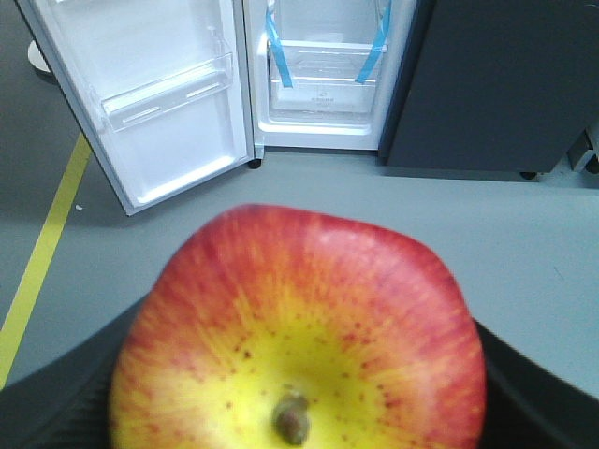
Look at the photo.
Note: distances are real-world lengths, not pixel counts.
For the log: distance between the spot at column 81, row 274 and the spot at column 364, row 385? 122.7 cm.
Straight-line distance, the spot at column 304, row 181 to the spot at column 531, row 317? 68.3 cm.
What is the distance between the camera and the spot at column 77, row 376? 8.0 cm.
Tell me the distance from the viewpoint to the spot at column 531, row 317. 112.8 cm.
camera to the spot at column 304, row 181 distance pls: 134.5 cm.
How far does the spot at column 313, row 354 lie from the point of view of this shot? 8.5 cm.
